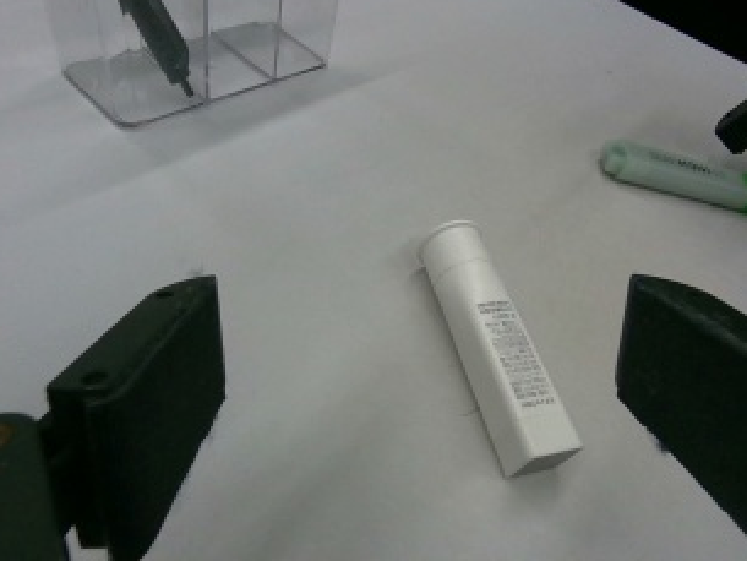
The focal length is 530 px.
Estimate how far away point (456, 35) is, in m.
0.37
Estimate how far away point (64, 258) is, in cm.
18.3
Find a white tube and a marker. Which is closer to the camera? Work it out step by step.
White tube: pixel (537, 442), depth ≈ 15.2 cm
Marker: pixel (640, 165), depth ≈ 28.2 cm
Depths: 15.2 < 28.2
Answer: white tube
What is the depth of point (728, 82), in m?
0.43
